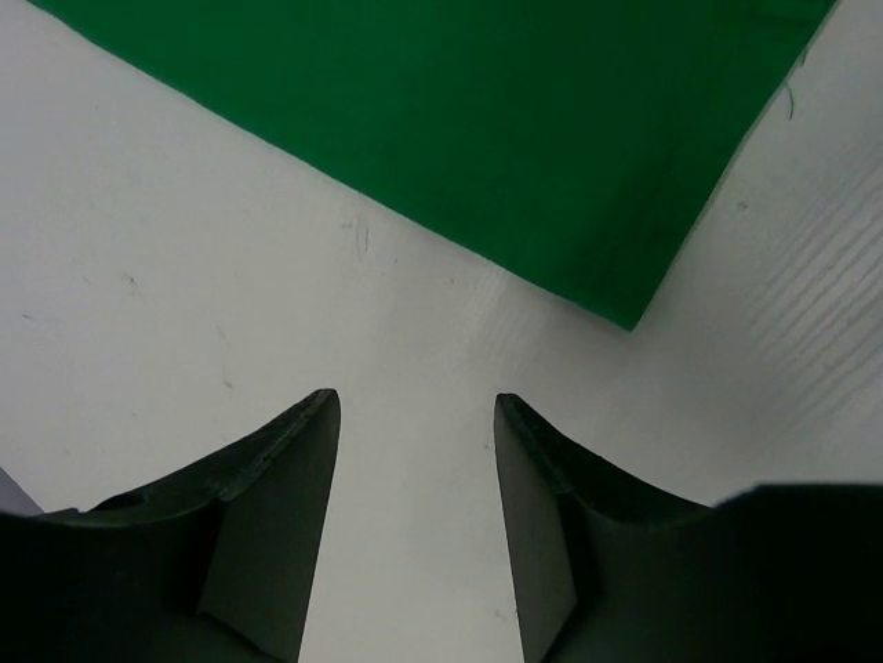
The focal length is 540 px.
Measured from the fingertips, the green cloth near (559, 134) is 4 inches away.
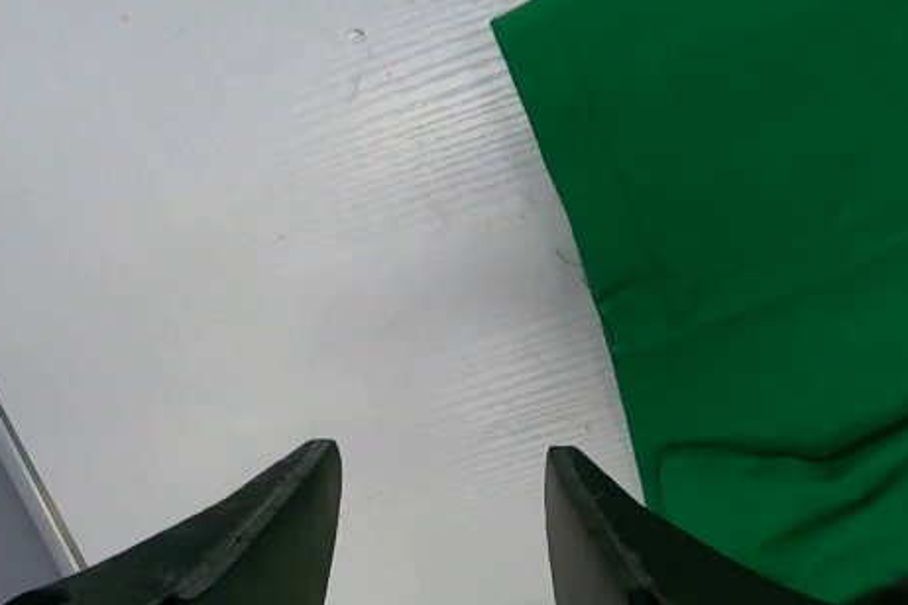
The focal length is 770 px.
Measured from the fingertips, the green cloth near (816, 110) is 7 inches away.
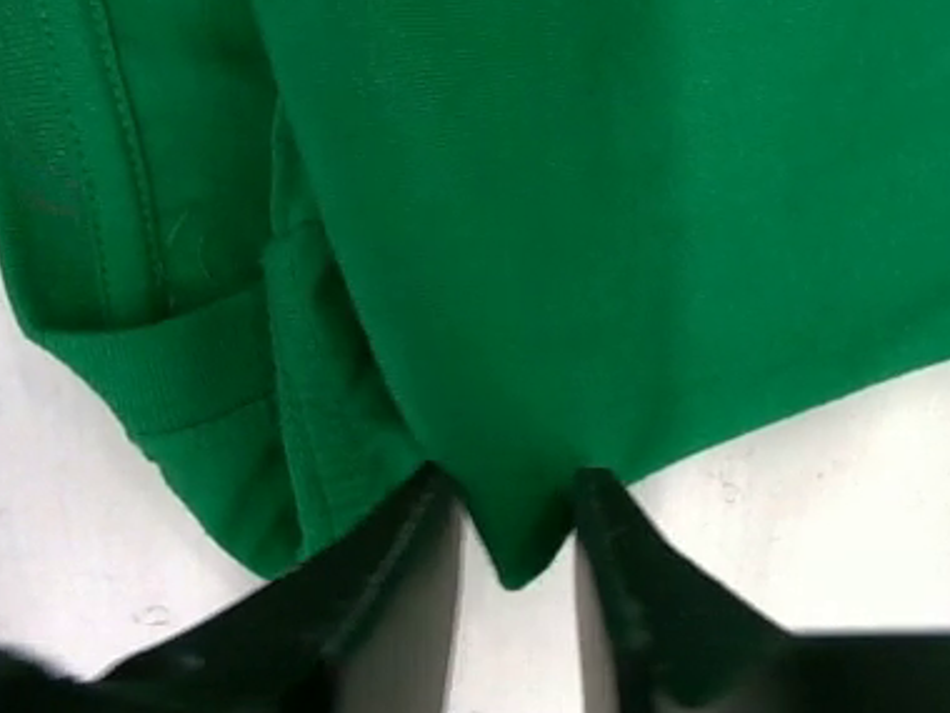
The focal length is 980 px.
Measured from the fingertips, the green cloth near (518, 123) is 2 inches away.
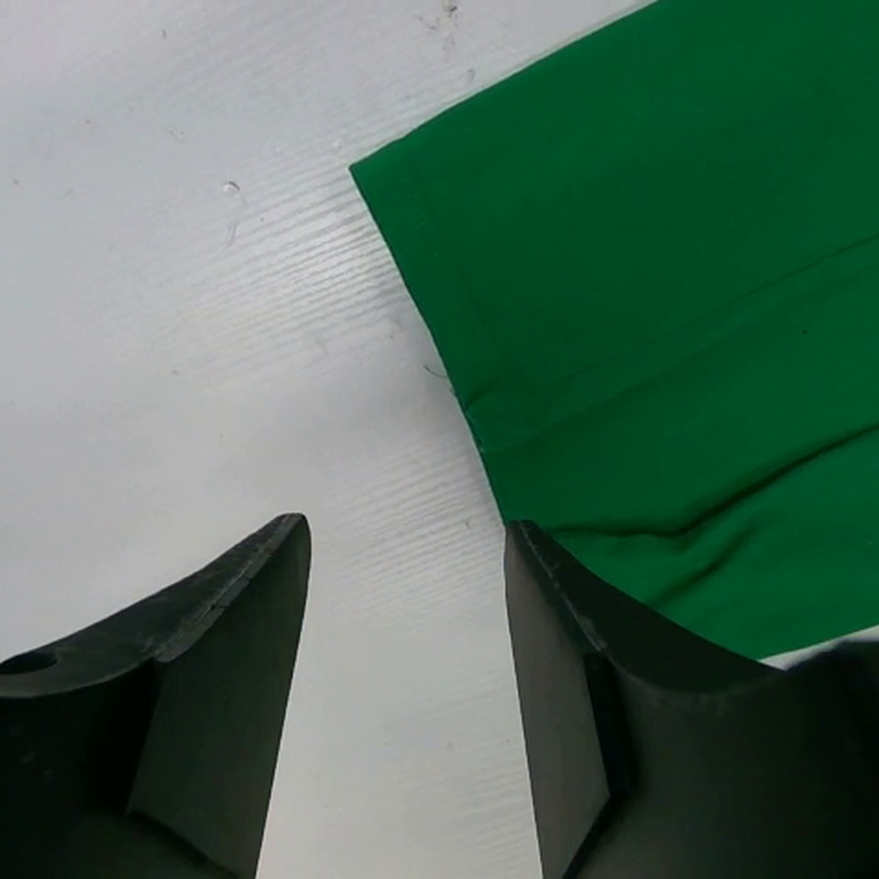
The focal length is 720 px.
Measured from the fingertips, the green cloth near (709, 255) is 7 inches away.
